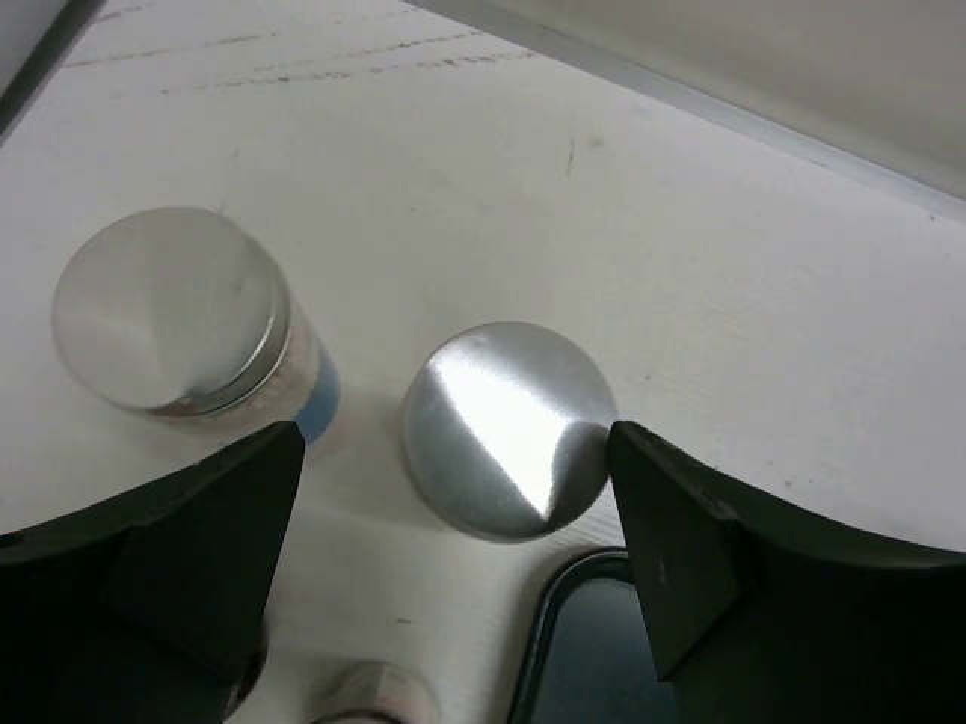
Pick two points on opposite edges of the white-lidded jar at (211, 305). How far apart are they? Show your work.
Physical span ≈ 5.5 cm
Edges: (171, 422), (238, 228)
Span in the image = √((238 − 171)² + (422 − 228)²) = 205 px
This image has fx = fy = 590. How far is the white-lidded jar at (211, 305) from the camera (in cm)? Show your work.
Distance = focal length × physical span / span in the image = 590 × 5.5 / 205 = 15.8 cm
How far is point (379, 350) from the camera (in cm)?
30.8
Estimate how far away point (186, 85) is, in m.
0.336
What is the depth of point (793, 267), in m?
0.341
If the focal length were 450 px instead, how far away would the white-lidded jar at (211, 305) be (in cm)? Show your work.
Distance = focal length × physical span / span in the image = 450 × 5.5 / 205 = 12.1 cm
